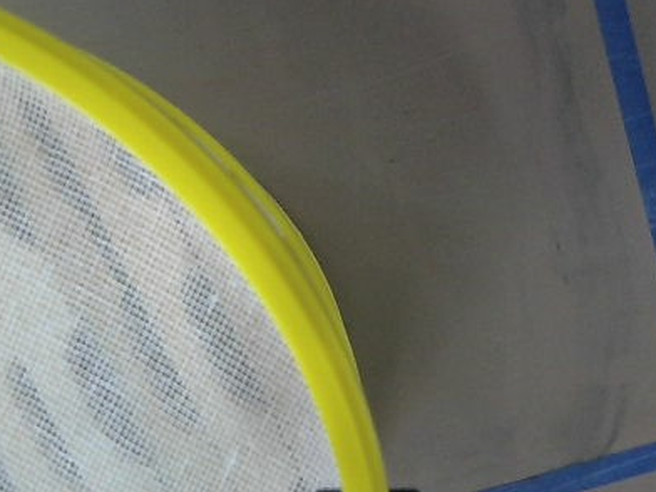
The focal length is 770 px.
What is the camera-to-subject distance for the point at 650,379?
10.37 inches

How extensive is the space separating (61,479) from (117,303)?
0.04 m

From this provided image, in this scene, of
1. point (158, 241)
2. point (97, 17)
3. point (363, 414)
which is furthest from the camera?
point (97, 17)

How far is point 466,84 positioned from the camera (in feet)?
0.83

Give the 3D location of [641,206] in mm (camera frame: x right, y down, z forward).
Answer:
(104, -13, 258)

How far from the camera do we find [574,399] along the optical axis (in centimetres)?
26.3

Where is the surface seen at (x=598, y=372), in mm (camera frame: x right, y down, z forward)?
(91, 43, 263)

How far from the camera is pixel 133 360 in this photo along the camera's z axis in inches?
6.07

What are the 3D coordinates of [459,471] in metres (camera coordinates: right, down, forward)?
(0.045, 0.077, 0.265)

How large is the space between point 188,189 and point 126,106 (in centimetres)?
1.6

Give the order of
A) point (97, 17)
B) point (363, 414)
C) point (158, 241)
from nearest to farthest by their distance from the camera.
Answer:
point (363, 414) → point (158, 241) → point (97, 17)

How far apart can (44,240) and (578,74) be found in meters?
0.18

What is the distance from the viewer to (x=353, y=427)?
123mm

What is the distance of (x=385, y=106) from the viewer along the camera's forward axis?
25.3cm

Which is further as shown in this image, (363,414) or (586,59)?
(586,59)

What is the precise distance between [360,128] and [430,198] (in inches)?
1.29

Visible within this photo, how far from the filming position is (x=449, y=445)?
0.26 metres

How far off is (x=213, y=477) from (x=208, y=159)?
0.07 metres

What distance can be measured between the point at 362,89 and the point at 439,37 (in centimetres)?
3.0

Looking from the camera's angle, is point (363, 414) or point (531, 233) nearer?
point (363, 414)

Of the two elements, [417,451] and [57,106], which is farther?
[417,451]

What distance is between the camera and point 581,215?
258 millimetres

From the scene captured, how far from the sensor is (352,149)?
9.99 inches
